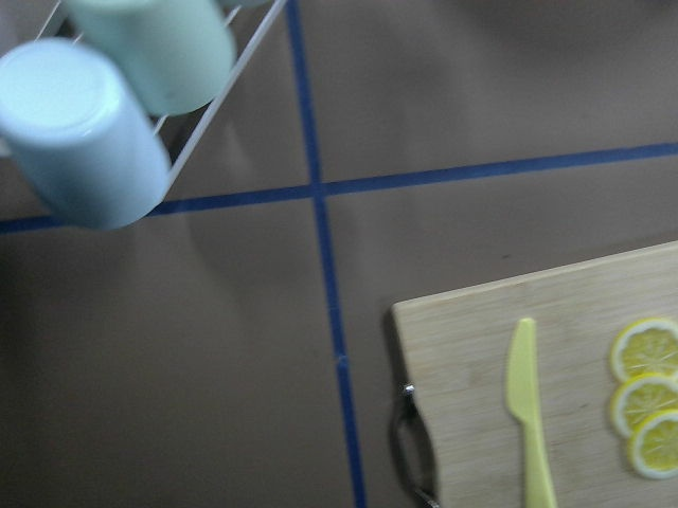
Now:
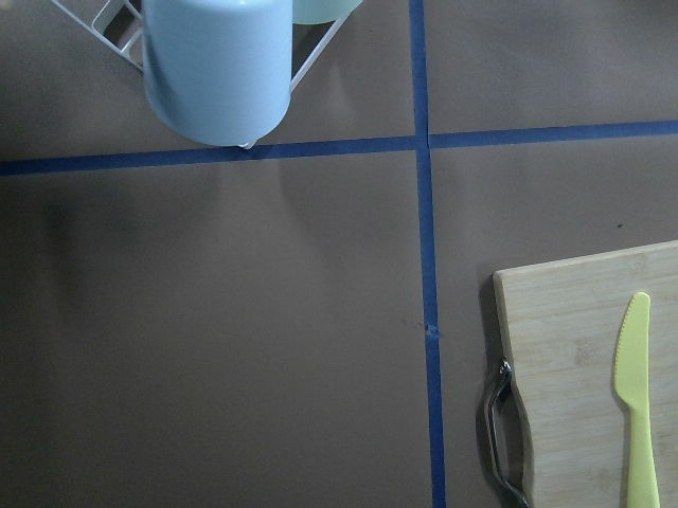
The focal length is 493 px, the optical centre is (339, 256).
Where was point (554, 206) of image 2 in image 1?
[444, 241]
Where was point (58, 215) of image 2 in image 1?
out of view
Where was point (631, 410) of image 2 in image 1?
[524, 423]
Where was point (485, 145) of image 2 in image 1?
[376, 189]
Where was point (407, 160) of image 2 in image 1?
[305, 207]
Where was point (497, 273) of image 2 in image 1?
[394, 306]
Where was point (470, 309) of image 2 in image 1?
[374, 339]
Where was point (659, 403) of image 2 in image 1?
[549, 415]
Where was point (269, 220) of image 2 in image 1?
[184, 271]
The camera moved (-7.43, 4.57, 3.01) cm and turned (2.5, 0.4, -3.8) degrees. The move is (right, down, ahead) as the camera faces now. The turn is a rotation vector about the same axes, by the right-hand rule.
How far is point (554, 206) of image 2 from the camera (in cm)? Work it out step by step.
Same point in image 1: (444, 241)
Lens distortion: small
Corrected for the turn = (444, 241) rotated by (-2.5, -0.4, 3.8) degrees = (440, 269)
Disparity in x = 440 - 554 = -114 px
Pixels from centre = 440 - 339 = 101 px
Depth = (focal length * move right - pixels from centre * move ahead) / disparity = (493 * (-7.43) - 101 * 3.01) / (-114) = (-3662.99 - 304.01) / (-114) = -3967 / (-114) = 34.8 cm
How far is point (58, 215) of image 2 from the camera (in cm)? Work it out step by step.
Same point in image 1: out of view, so can't triangulate
Depth by eye: about 35.0 cm
